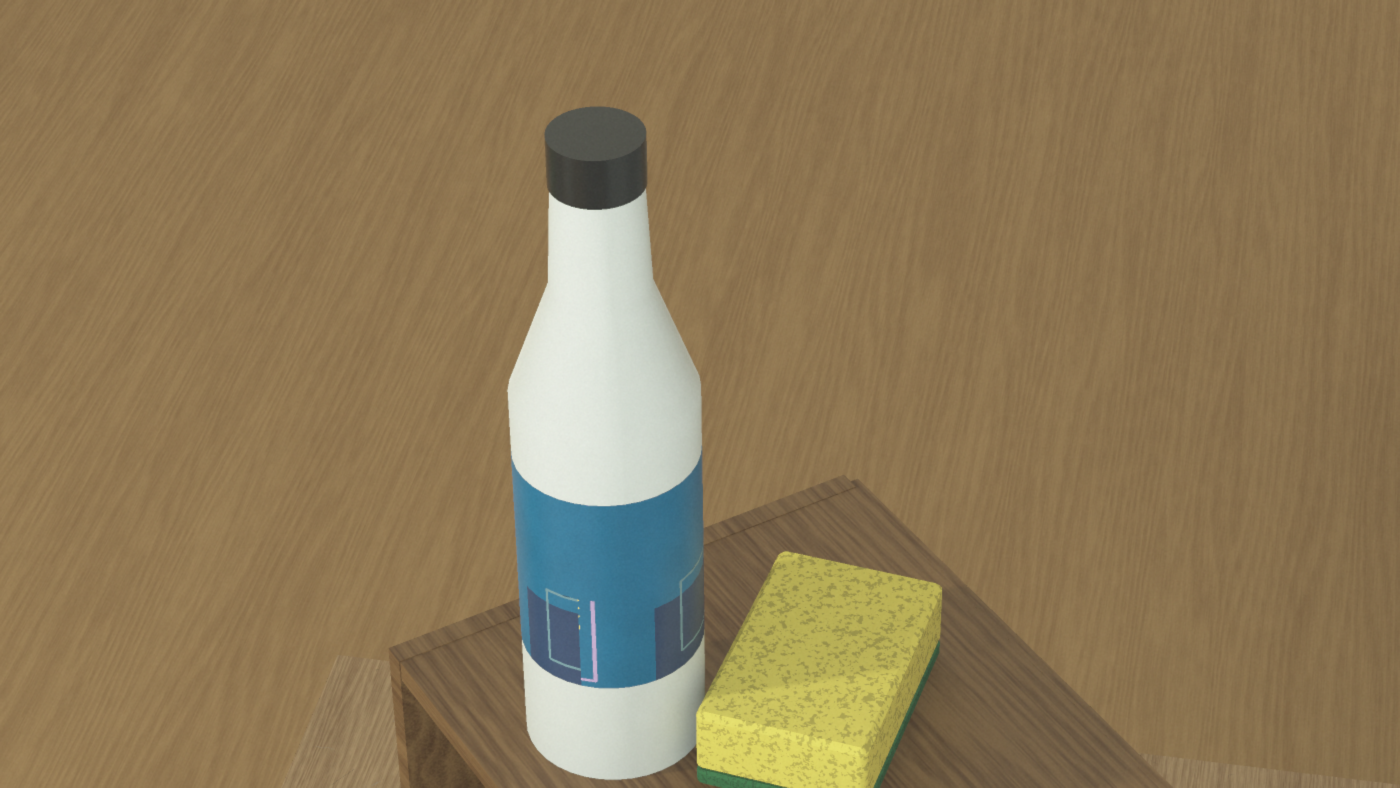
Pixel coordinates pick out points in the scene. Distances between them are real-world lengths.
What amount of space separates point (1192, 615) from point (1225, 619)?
3.2 cm

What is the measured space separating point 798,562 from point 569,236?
0.194 meters

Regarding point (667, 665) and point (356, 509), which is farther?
point (356, 509)

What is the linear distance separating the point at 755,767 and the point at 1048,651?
218.9cm

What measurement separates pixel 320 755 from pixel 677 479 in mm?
1013

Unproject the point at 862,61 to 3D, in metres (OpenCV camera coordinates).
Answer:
(0.203, -0.414, 4.122)

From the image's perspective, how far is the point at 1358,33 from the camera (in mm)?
4163

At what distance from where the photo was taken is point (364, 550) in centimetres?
336.6

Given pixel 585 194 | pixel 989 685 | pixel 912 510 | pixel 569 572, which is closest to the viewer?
pixel 585 194

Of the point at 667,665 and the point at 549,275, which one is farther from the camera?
the point at 667,665

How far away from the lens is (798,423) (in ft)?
11.575

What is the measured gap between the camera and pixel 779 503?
3.932 feet

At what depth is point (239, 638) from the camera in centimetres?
325.9

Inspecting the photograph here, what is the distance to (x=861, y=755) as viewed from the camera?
41.35 inches

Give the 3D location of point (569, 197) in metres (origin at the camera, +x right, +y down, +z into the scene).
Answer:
(-0.038, -0.058, 0.968)

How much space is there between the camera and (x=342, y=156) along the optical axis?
155.90 inches

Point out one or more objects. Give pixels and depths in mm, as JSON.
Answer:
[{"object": "bottle", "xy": [607, 474], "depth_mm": 1008}]

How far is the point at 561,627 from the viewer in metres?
1.050
